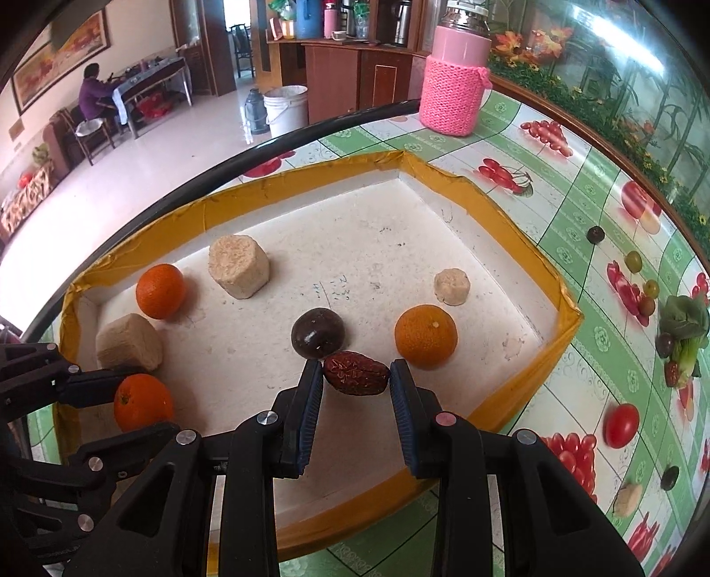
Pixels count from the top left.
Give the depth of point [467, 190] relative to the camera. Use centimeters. Point [467, 190] sits about 16.2 centimeters away.
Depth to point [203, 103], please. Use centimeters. Depth: 233.0 centimeters.
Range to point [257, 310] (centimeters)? I'd estimate 15.6 centimeters.
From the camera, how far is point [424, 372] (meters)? It's about 0.139 meters away.
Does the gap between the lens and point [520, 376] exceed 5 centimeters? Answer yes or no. Yes.
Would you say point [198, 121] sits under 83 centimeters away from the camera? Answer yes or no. No.
